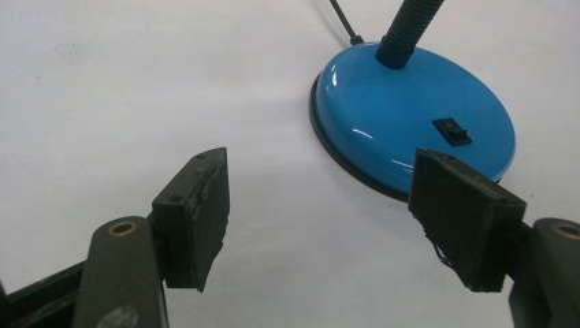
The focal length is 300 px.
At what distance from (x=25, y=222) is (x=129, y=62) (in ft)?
0.409

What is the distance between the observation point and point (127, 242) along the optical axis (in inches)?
2.45

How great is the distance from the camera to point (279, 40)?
0.257 m

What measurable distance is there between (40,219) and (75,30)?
160mm

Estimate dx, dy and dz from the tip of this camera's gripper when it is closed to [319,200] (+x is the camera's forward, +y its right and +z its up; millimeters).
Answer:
(52, 6, -18)

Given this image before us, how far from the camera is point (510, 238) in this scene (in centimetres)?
6.9

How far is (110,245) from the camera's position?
0.202ft

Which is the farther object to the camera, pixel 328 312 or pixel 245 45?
pixel 245 45

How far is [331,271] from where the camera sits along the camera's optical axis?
141 millimetres

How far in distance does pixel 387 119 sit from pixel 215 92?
0.379ft

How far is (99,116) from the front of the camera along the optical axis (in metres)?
0.175

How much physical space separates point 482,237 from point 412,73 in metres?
0.167

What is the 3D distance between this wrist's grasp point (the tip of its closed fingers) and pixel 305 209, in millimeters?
53

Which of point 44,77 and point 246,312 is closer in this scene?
point 246,312

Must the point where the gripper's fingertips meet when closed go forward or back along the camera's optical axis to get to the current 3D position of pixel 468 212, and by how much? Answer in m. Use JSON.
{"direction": "back", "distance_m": 0.035}

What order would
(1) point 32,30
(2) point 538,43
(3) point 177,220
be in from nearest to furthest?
1. (3) point 177,220
2. (1) point 32,30
3. (2) point 538,43

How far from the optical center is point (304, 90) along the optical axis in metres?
0.220

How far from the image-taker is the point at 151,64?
211 millimetres

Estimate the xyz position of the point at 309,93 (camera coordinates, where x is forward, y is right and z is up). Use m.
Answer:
(0.219, 0.014, 0.052)

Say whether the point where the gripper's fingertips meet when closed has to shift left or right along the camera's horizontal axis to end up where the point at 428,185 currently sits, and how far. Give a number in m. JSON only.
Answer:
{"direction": "right", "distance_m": 0.034}

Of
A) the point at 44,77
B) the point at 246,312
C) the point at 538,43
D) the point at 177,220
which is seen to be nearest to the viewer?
the point at 177,220

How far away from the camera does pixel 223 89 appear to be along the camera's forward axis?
207 mm

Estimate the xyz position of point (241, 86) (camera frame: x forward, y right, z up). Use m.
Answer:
(0.212, -0.035, 0.055)

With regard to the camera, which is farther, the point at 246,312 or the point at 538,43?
the point at 538,43

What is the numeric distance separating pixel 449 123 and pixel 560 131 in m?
0.136

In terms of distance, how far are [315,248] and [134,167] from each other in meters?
0.104

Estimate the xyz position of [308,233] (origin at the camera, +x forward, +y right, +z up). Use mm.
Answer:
(151, 9, -35)
